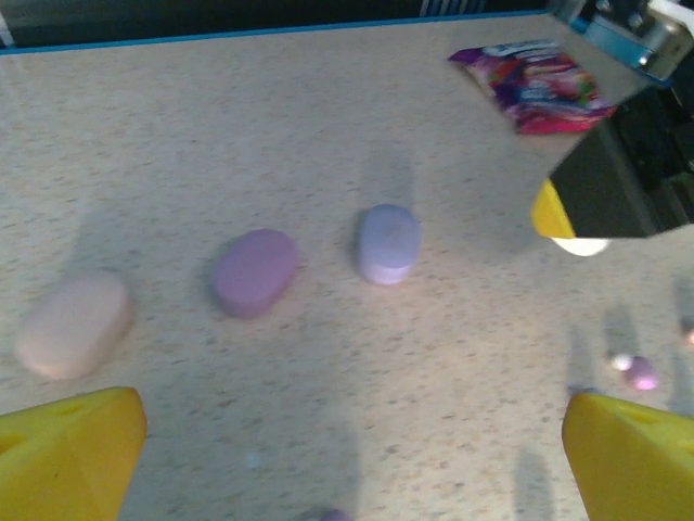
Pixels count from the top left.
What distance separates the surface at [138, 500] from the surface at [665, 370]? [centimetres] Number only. 33
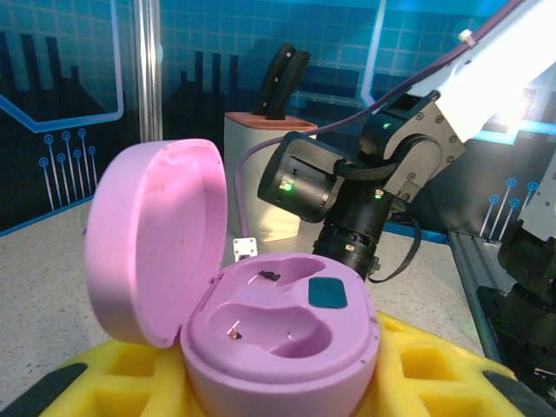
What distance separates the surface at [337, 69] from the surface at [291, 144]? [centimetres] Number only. 46
